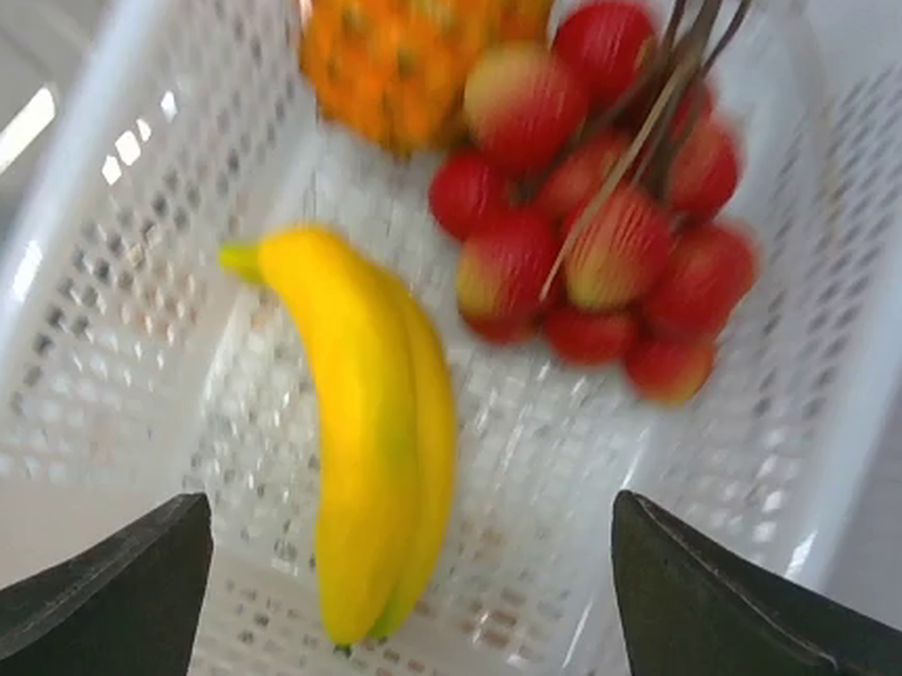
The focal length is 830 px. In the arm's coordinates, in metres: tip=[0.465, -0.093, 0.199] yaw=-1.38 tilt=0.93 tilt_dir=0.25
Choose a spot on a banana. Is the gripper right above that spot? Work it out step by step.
Banana: at (365, 421)
Spot straight below the gripper: (446, 484)
Gap right in the image ≈ -0.026 m
Gap up in the image ≈ 0.021 m
Image right, in the arm's axes = (cos(yaw), sin(yaw)) = (cos(-1.38), sin(-1.38)) = (0.190, -0.982)
Image up, in the arm's axes = (-sin(yaw), cos(yaw)) = (0.982, 0.190)
Move = gap right · image right + gap up · image up = -0.026 · (0.190, -0.982) + 0.021 · (0.982, 0.190) = (0.016, 0.030) m
Goal = tip + move = (0.465, -0.093) + (0.016, 0.030) = (0.481, -0.063) m
Distance to move = √(0.016² + 0.030²) = 0.034 m
Lined up (within 0.02 m)? 0.034 ≥ 0.02, so no
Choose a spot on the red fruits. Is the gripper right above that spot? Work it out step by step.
Red fruits: at (605, 210)
Spot straight below the gripper: (446, 484)
Gap right in the image ≈ 0.050 m
Gap up in the image ≈ 0.085 m
Image right, in the arm's axes = (cos(yaw), sin(yaw)) = (cos(-1.38), sin(-1.38)) = (0.190, -0.982)
Image up, in the arm's axes = (-sin(yaw), cos(yaw)) = (0.982, 0.190)
Move = gap right · image right + gap up · image up = 0.050 · (0.190, -0.982) + 0.085 · (0.982, 0.190) = (0.093, -0.033) m
Goal = tip + move = (0.465, -0.093) + (0.093, -0.033) = (0.558, -0.126) m
Distance to move = √(0.093² + (-0.033)²) = 0.099 m
Lined up (within 0.02 m)? 0.099 ≥ 0.02, so no
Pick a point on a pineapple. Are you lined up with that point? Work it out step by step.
Pineapple: at (417, 3)
Spot straight below the gripper: (446, 484)
Gap right in the image ≈ -0.007 m
Gap up in the image ≈ 0.149 m
Image right, in the arm's axes = (cos(yaw), sin(yaw)) = (cos(-1.38), sin(-1.38)) = (0.190, -0.982)
Image up, in the arm's axes = (-sin(yaw), cos(yaw)) = (0.982, 0.190)
Move = gap right · image right + gap up · image up = -0.007 · (0.190, -0.982) + 0.149 · (0.982, 0.190) = (0.145, 0.035) m
Goal = tip + move = (0.465, -0.093) + (0.145, 0.035) = (0.610, -0.058) m
Distance to move = √(0.145² + 0.035²) = 0.149 m
Lined up (within 0.02 m)? 0.149 ≥ 0.02, so no
